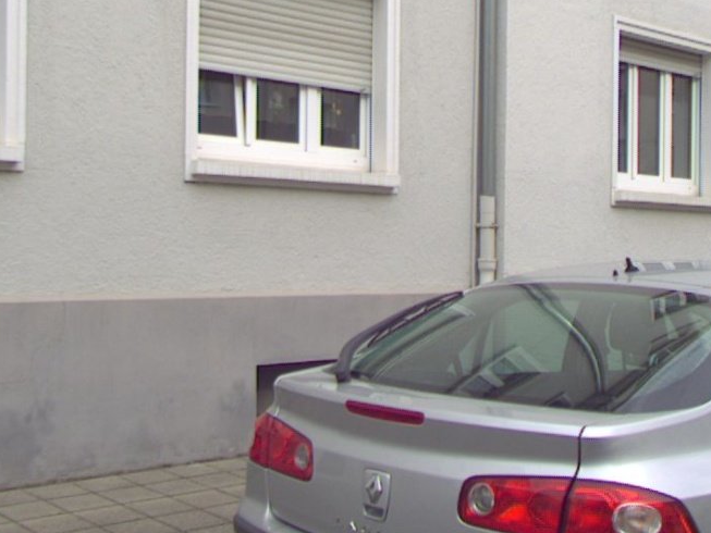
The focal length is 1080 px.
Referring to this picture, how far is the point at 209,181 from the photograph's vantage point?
22.5ft

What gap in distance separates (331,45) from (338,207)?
3.73ft

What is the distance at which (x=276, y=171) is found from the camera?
7137 millimetres

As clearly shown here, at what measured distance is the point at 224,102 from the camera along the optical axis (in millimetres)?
7482

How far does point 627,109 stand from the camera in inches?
391

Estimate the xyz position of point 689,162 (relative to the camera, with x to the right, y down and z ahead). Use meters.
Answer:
(3.30, -1.00, 10.79)

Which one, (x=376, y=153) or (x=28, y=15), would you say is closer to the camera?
(x=28, y=15)

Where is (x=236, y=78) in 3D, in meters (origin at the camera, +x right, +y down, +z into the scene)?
(-0.81, -1.22, 7.24)

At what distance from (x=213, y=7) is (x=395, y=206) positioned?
1.95 meters

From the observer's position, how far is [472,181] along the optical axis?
8552 mm

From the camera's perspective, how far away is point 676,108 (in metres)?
10.8

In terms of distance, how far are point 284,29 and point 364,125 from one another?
99 cm

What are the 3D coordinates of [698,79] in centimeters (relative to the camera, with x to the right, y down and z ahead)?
(337, -177, 1071)

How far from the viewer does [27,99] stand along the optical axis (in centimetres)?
604

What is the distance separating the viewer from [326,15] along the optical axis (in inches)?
303

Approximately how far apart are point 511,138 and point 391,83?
117 cm

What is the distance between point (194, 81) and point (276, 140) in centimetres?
69

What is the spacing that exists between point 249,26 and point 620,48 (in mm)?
3721

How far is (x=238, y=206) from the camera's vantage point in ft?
23.1
